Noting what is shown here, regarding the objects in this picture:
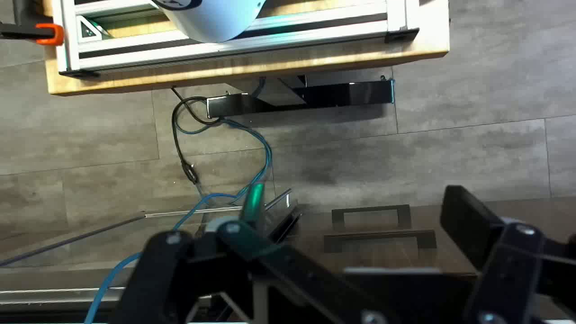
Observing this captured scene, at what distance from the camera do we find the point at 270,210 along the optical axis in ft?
3.093

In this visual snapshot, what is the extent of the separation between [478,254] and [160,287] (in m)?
0.116

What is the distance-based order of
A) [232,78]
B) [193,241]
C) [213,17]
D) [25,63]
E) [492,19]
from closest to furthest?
[193,241]
[213,17]
[232,78]
[492,19]
[25,63]

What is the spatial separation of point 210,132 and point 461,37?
95.2 centimetres

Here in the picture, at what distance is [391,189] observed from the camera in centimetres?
118.1

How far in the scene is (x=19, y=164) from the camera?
1.442m

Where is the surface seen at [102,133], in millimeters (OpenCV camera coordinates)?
(-774, -122, 1362)

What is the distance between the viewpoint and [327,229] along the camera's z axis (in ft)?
3.056

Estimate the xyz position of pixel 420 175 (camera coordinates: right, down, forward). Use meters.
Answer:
(0.455, 0.042, 1.161)

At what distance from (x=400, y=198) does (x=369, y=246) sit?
54.6 cm

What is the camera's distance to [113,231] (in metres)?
0.937

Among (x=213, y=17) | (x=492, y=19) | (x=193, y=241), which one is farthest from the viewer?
(x=492, y=19)

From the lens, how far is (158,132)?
131.8 centimetres

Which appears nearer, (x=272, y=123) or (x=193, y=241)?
(x=193, y=241)

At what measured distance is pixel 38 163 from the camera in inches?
56.09

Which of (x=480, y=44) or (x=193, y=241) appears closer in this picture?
(x=193, y=241)

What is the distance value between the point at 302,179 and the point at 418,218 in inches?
17.70

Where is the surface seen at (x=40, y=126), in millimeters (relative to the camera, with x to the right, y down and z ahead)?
(-1070, -159, 1414)

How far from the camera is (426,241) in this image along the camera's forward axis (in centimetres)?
65.6

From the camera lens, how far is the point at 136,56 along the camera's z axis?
46.7 cm

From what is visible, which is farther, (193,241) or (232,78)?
(232,78)

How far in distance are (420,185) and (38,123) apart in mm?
1574

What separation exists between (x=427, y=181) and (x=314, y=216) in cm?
41.6
